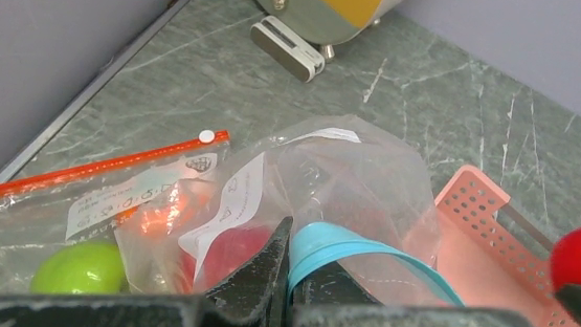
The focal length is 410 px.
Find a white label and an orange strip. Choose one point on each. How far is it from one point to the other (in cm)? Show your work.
White label: at (98, 205), depth: about 35.9 cm
Orange strip: at (57, 177), depth: about 38.6 cm
Gap in the image plane: about 6.1 cm
Depth gap = 38.6 - 35.9 = 2.7 cm
Total distance = sqrt(gap in the image plane^2 + depth gap^2) = sqrt(6.1^2 + 2.7^2) = 6.7 cm
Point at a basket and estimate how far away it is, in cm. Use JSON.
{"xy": [487, 265], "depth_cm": 50.2}
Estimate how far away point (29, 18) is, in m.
0.353
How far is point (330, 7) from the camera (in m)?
0.496
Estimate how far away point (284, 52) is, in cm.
53.6
